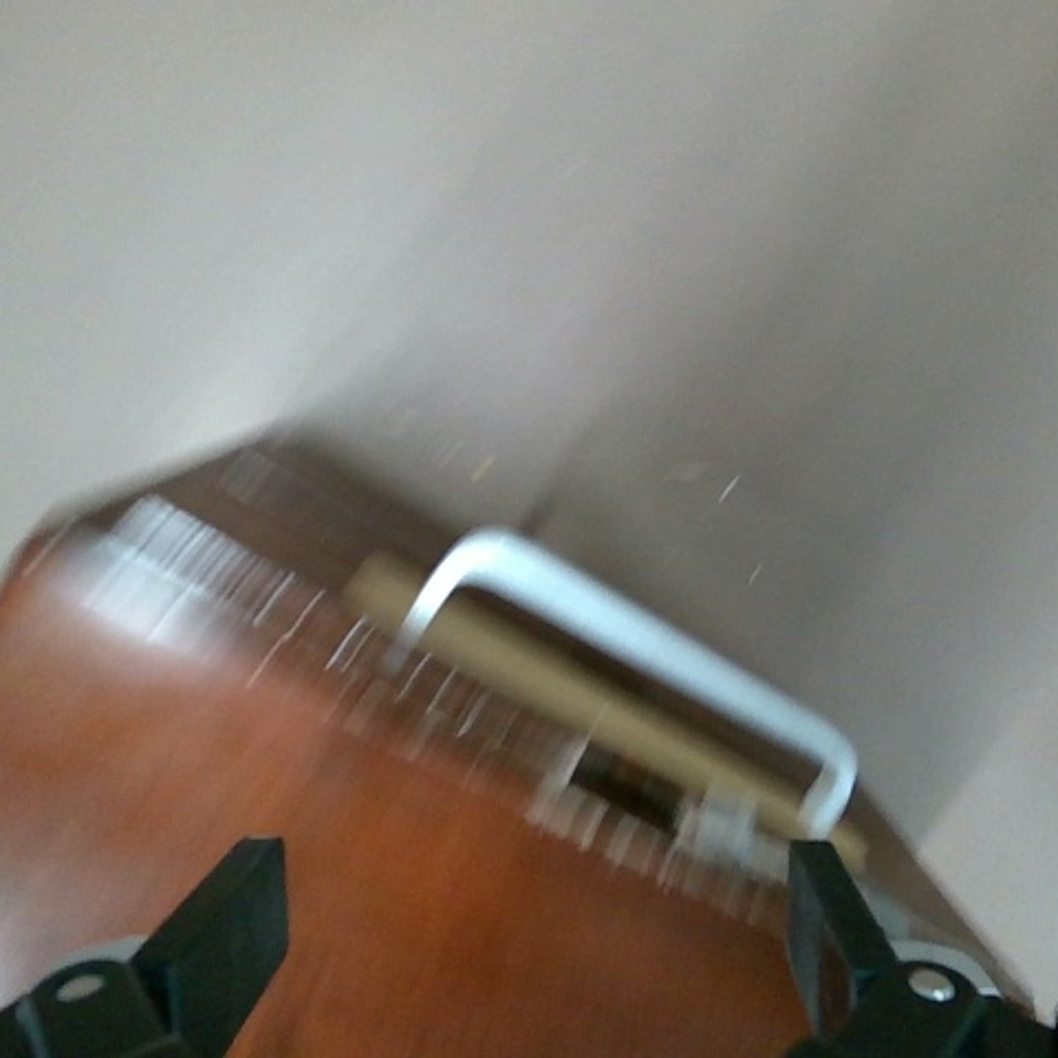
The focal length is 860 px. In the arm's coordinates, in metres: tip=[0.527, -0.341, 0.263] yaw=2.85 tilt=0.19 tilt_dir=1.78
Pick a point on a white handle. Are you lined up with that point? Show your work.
White handle: at (501, 563)
Going straight down, the gripper lands at: (527, 639)
Offset right in the image ≈ -0.007 m
Offset up in the image ≈ 0.027 m
Image right, in the arm's axes = (cos(yaw), sin(yaw)) = (cos(2.85), sin(2.85)) = (-0.958, 0.287)
Image up, in the arm's axes = (-sin(yaw), cos(yaw)) = (-0.287, -0.958)
Move = offset right · image right + offset up · image up = -0.007 · (-0.958, 0.287) + 0.027 · (-0.287, -0.958) = (-0.001, -0.028) m
Target = tip + move = (0.527, -0.341) + (-0.001, -0.028) = (0.526, -0.369) m
Distance to move = √((-0.001)² + (-0.028)²) = 0.028 m
Lined up (within 0.02 m)? 0.028 ≥ 0.02, so no
